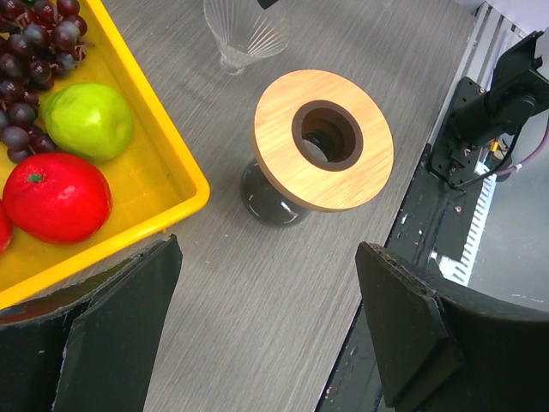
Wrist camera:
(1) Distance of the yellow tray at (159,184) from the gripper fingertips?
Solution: Roughly 239 millimetres.
